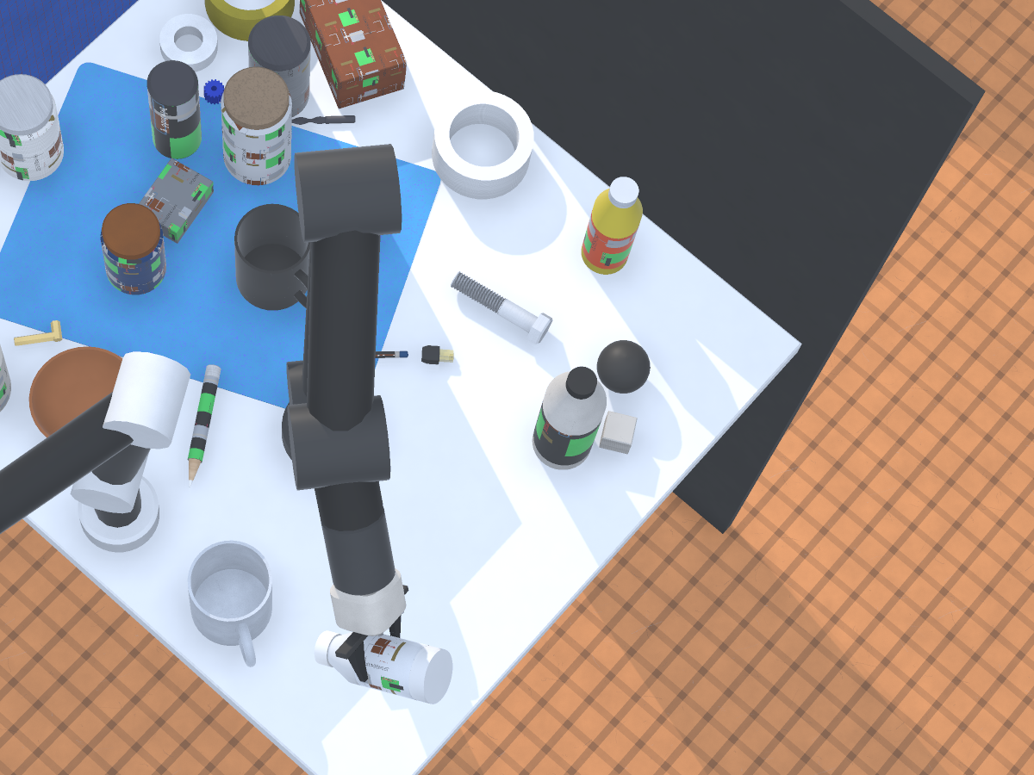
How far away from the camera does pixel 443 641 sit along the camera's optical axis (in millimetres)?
2464

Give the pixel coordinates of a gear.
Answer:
(214,91)

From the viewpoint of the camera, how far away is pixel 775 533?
139.25 inches

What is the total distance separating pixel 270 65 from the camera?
2.542 metres

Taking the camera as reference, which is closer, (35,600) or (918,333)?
(35,600)

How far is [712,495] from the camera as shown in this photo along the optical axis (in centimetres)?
344.6

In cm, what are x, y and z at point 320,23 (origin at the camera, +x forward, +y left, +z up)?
(263.1, 21.3, 39.6)

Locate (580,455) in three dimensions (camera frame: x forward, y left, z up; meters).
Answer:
(2.511, -0.066, -0.071)

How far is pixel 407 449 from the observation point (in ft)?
8.314

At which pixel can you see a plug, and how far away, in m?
(436, 355), 2.560 m

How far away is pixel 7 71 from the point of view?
3036 millimetres

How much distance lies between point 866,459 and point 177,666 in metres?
1.056

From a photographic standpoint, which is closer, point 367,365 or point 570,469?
point 367,365

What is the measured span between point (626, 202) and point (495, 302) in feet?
0.637

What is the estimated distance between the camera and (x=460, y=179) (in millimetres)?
2610

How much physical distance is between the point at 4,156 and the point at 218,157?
9.06 inches

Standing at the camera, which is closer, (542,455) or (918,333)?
(542,455)

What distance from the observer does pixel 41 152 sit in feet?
8.345

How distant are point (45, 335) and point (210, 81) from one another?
34.2 centimetres
